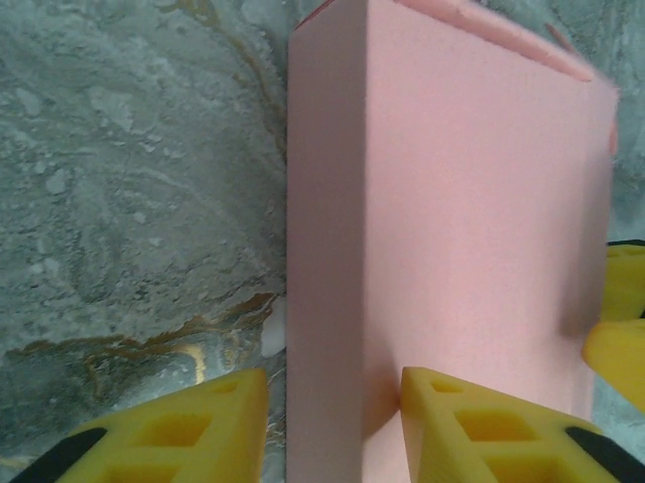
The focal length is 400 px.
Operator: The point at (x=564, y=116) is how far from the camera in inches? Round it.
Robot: 6 in
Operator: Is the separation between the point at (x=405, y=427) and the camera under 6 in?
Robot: Yes
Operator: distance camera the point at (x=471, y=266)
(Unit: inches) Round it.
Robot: 4 in
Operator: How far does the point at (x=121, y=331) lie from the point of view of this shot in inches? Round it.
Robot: 4 in
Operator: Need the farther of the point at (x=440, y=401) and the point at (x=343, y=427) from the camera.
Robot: The point at (x=343, y=427)
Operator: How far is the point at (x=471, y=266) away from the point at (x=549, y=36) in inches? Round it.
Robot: 6 in
